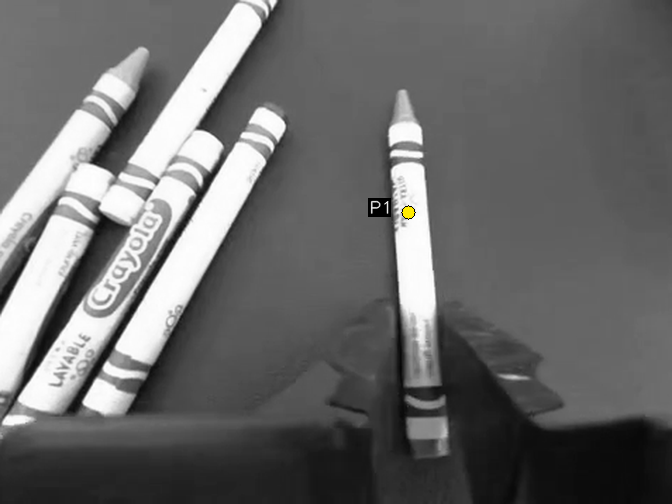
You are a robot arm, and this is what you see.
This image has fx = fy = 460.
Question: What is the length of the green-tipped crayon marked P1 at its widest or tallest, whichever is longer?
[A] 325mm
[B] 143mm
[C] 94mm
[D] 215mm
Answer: C

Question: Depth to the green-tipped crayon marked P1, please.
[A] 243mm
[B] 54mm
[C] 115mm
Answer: C

